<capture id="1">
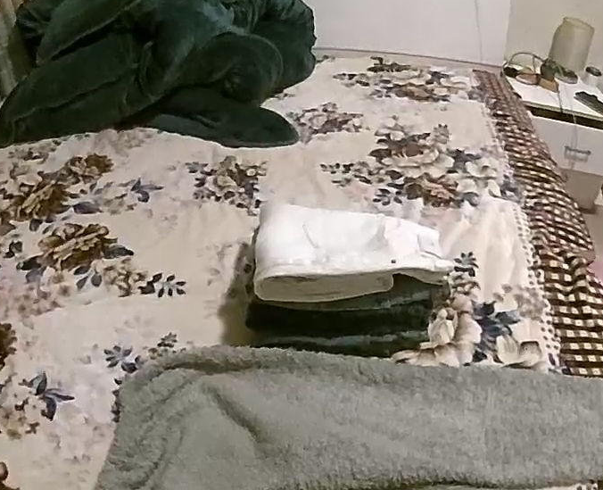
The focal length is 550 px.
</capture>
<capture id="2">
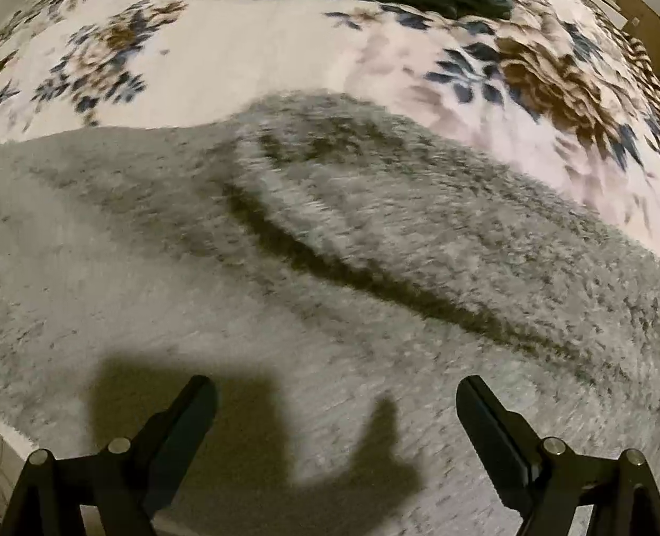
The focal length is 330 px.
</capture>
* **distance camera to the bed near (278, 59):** 0.208 m
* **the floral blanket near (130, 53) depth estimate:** 0.217 m
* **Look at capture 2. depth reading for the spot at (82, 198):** 0.162 m
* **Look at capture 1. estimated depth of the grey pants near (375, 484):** 0.698 m
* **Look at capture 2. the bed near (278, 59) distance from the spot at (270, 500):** 0.287 m
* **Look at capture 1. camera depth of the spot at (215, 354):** 0.865 m
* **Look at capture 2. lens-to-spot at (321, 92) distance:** 0.197 m
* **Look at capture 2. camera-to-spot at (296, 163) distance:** 0.159 m
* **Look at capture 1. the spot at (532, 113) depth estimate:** 1.771 m
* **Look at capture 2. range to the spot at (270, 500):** 0.132 m
